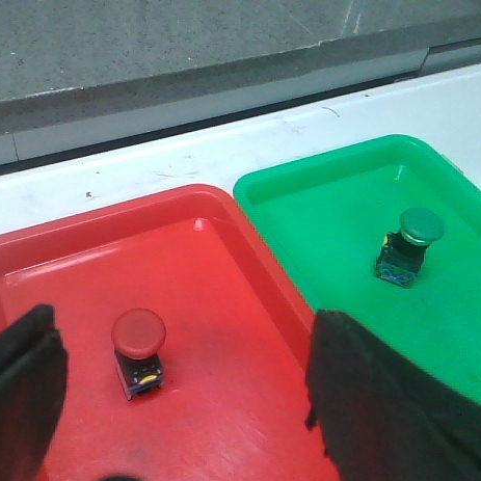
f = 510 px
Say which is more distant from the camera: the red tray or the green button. the green button
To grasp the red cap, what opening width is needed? roughly 1.5 inches
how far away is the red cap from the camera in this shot roughly 14.1 inches
